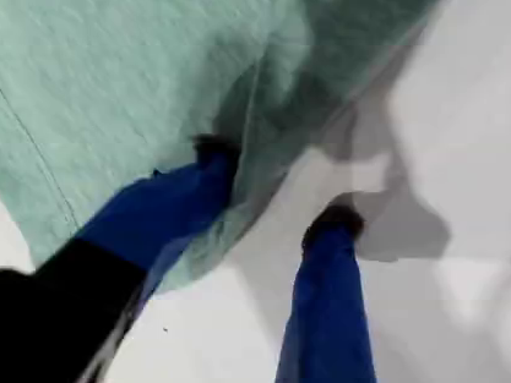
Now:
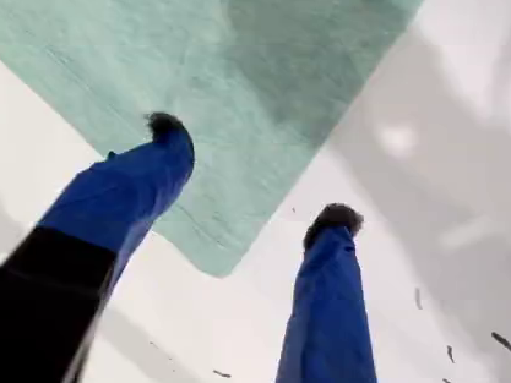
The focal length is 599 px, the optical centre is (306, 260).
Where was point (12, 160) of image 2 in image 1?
out of view
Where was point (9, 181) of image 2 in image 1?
out of view
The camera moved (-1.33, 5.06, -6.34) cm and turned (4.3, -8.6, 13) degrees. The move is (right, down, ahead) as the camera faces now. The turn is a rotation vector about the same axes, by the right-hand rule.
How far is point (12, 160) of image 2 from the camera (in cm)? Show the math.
Same point in image 1: out of view, so can't triangulate
Estimated depth ~ 29.7 cm
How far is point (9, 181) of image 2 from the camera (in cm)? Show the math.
Same point in image 1: out of view, so can't triangulate
Estimated depth ~ 30.6 cm
